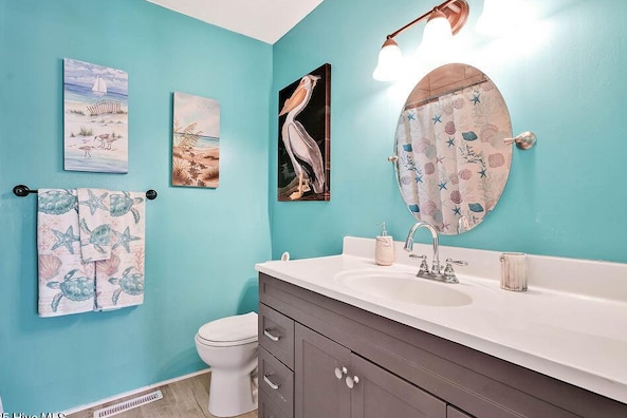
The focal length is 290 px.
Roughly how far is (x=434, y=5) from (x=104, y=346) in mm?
2403

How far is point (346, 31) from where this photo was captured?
64.5 inches

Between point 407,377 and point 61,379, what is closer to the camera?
point 407,377

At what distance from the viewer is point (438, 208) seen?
3.95ft

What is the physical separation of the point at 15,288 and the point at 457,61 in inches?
90.4

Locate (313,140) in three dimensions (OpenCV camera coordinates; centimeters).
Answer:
(0, -42, 182)

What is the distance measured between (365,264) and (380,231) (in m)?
0.20

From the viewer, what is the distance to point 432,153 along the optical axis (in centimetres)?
123

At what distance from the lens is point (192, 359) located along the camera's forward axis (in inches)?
76.0

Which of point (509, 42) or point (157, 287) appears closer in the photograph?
point (509, 42)

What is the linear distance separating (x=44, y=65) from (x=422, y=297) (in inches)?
84.7

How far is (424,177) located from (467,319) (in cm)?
73

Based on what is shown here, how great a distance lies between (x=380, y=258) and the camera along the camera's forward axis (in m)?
1.30

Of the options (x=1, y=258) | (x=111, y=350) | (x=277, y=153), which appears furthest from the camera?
(x=277, y=153)

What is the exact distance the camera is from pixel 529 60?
38.1 inches

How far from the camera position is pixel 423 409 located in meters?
0.66

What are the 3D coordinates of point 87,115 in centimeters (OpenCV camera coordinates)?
(-125, -51, 158)

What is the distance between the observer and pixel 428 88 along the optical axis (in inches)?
48.5

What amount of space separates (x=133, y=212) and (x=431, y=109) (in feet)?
5.45

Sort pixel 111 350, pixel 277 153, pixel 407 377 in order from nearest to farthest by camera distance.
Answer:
pixel 407 377
pixel 111 350
pixel 277 153

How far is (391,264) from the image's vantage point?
131cm

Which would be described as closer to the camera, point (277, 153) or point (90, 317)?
point (90, 317)

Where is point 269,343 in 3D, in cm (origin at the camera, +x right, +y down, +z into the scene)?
(-19, 57, 122)
